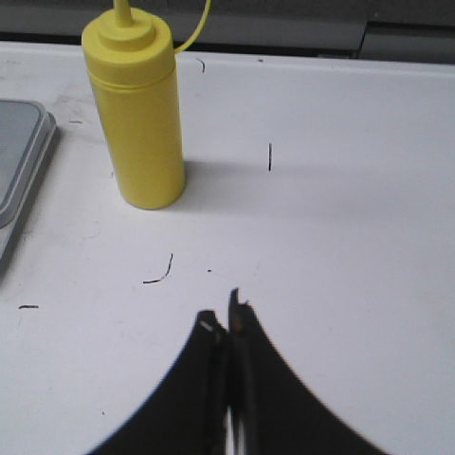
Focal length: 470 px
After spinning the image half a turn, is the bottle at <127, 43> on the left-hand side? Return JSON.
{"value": "no"}

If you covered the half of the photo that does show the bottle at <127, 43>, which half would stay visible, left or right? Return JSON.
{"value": "right"}

